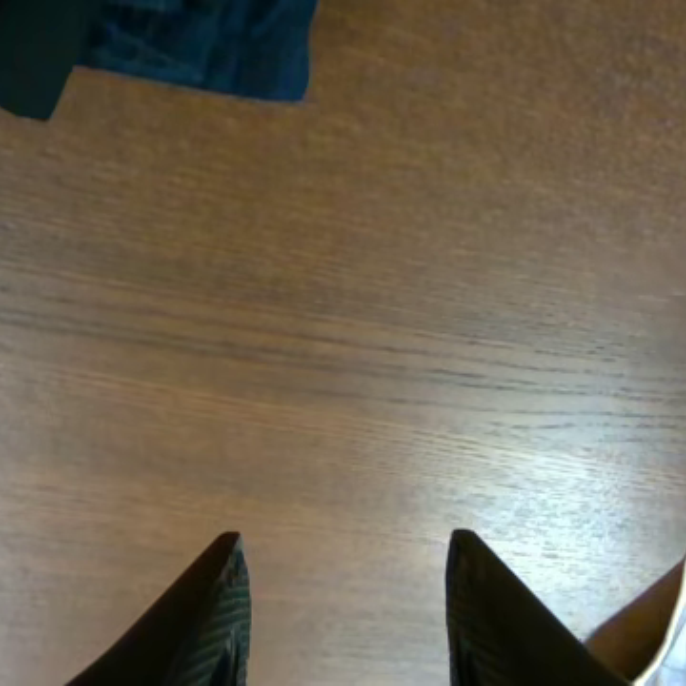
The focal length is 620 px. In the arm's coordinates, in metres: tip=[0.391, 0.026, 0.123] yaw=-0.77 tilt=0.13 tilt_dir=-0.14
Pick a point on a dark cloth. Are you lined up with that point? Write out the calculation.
Dark cloth: pixel (27, 46)
Where the gripper would land: (310, 300)
Offset right in the image ≈ -0.067 m
Offset up in the image ≈ 0.077 m
Image right, in the arm's axes = (cos(yaw), sin(yaw)) = (cos(-0.77), sin(-0.77)) = (0.718, -0.696)
Image up, in the arm's axes = (-sin(yaw), cos(yaw)) = (0.696, 0.718)
Move = offset right · image right + offset up · image up = -0.067 · (0.718, -0.696) + 0.077 · (0.696, 0.718) = (0.005, 0.102) m
New position = tip + move = (0.391, 0.026) + (0.005, 0.102) = (0.396, 0.128) m
Length of the move = √(0.005² + 0.102²) = 0.102 m
Lined up (within 0.02 m)? 0.102 ≥ 0.02, so no
